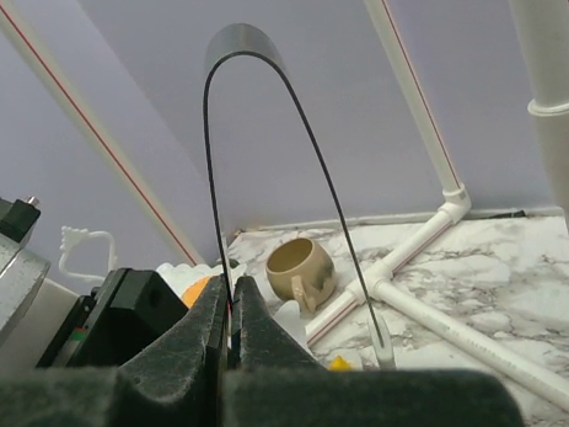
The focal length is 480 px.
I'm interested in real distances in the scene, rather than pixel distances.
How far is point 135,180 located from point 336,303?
33.8 cm

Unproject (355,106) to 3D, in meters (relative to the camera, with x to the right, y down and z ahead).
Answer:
(0.110, -0.166, 0.762)

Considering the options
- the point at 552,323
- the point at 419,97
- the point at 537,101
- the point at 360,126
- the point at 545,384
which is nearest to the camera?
the point at 537,101

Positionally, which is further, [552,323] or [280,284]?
[280,284]

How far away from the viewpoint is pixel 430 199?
2.633 feet

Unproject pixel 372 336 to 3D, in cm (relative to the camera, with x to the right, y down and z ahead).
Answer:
(11.6, 16.3, 64.1)

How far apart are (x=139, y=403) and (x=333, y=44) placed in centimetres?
72.6

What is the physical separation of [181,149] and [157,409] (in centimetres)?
106.1

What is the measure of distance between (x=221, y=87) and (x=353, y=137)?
10.47 inches

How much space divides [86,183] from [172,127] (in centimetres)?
23.4

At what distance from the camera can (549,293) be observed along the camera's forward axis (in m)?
0.569

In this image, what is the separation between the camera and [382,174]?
2.695 ft

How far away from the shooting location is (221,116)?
3.081 ft

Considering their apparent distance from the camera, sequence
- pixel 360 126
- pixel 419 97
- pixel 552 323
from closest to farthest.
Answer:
pixel 552 323
pixel 419 97
pixel 360 126

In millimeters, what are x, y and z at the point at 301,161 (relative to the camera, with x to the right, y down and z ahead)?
(31, -96, 904)

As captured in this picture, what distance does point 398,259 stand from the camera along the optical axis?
718 millimetres

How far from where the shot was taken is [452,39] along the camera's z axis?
24.34 inches

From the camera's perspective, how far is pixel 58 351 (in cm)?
17.5

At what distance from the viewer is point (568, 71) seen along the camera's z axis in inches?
9.42

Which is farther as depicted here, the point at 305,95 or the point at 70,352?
the point at 305,95

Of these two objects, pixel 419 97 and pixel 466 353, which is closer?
pixel 466 353

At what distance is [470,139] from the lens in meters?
0.694

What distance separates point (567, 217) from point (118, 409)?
31.2 cm
